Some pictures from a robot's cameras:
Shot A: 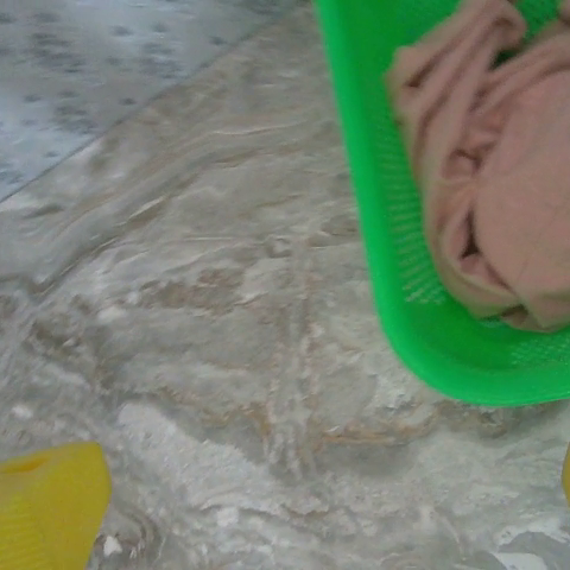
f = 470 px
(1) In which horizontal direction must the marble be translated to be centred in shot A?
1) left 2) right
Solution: 2
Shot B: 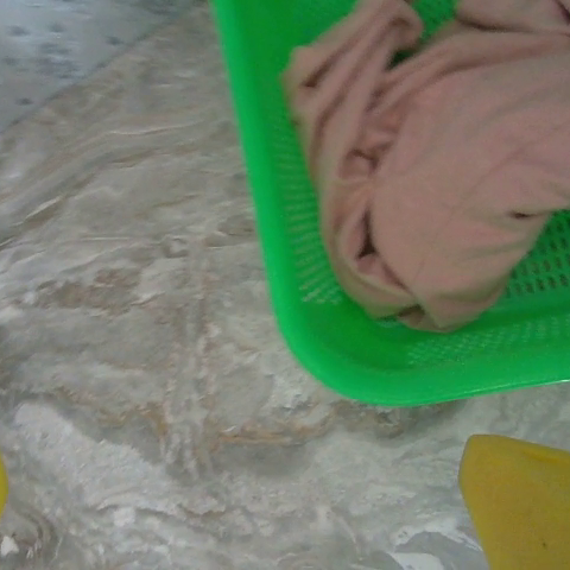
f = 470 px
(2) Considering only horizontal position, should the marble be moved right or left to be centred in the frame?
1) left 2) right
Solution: 2
